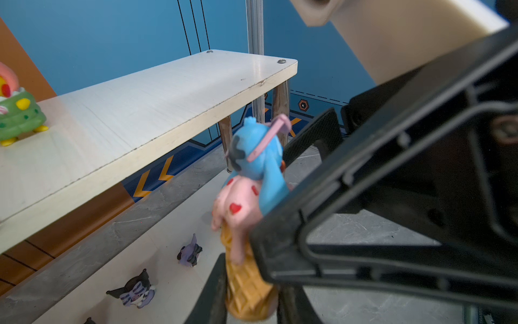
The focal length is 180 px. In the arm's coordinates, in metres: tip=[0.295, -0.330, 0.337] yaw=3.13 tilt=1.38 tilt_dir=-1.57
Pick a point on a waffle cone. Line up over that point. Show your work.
Waffle cone: at (248, 290)
Where the gripper would land: (253, 261)
Error right in the image ~ -0.001 m
Error up in the image ~ -0.020 m
Image right, in the arm's axes = (cos(yaw), sin(yaw)) = (cos(3.13), sin(3.13)) = (-1.000, 0.012)
Image up, in the arm's axes = (-sin(yaw), cos(yaw)) = (-0.012, -1.000)
Move = error right * image right + error up * image up = -0.001 * (-1.000, 0.012) + (-0.020) * (-0.012, -1.000) = (0.001, 0.020) m
Target = tip + move = (0.295, -0.330) + (0.001, 0.020) = (0.296, -0.310) m
Distance to move = sqrt(0.001**2 + 0.020**2) = 0.02002 m
Lined up to begin with (within 0.02 m)? 0.02002 >= 0.02, so no
